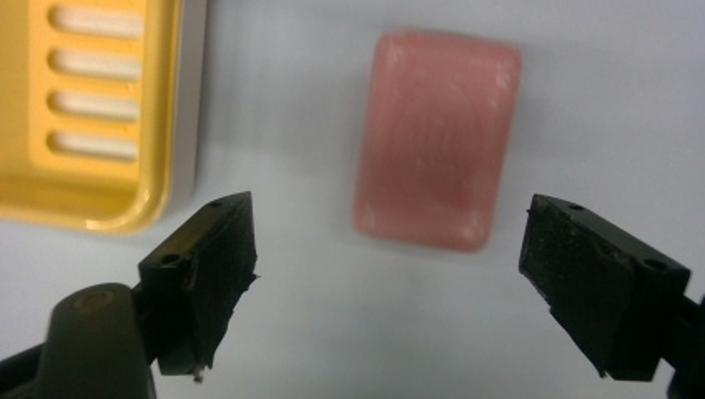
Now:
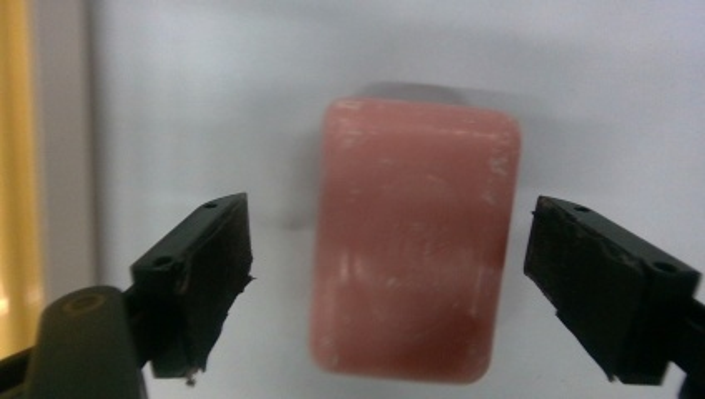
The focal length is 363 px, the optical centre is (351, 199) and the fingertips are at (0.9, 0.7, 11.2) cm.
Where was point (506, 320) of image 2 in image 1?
[503, 213]
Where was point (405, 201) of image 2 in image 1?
[432, 102]
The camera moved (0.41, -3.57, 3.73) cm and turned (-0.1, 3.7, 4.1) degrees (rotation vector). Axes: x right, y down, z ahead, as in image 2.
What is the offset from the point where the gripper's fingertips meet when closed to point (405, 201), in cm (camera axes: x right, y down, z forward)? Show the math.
In image 1: (432, 102)
Lens distortion: small
Corrected for the turn = (432, 102) rotated by (0.1, -3.7, -4.1) degrees = (401, 98)
Disparity in y = 98 - 201 = -103 px
Pixels from centre = 98 - 199 = -101 px
Depth = (focal length * move down - pixels from centre * move ahead) / disparity = (363 * (-3.57) - (-101) * 3.73) / (-103) = (-1295.91 - (-376.73)) / (-103) = -919.18 / (-103) = 8.9 cm
Right of the camera = (x - centre x) * depth / focal length = (405 - 351) * 8.9 / 363 = 1.3 cm
Down from the camera = (y - centre y) * depth / focal length = (201 - 199) * 8.9 / 363 = 0.0 cm
From the fingertips = (right, down, depth) - fingertips = (1.3, 0.0, 8.9) - (0.9, 0.7, 11.2) = (0.4, -0.7, -2.3) cm
If I closed now, would that point be between the fingertips? maybe
